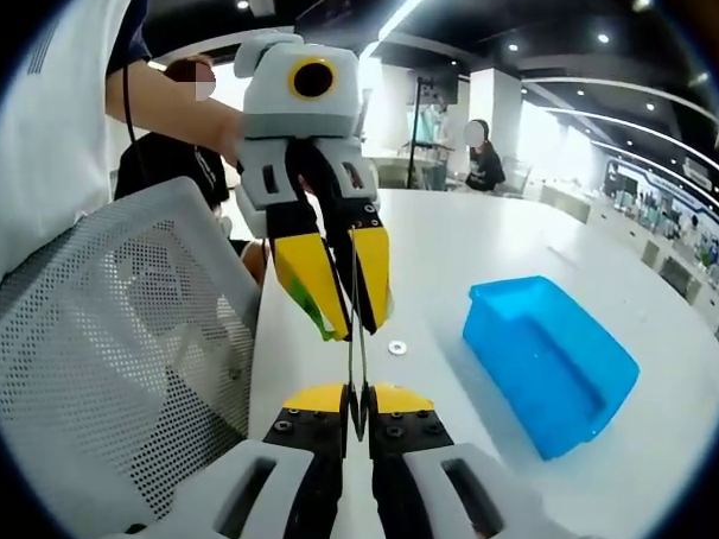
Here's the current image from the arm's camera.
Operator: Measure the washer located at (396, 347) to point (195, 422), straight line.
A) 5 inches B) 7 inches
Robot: B
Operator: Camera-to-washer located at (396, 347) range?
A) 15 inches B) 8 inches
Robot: B
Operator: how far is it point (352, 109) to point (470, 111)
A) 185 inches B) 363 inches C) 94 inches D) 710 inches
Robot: A
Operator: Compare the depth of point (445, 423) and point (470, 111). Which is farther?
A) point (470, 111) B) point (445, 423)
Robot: A
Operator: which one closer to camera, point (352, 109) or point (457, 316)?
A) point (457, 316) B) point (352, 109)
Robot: B
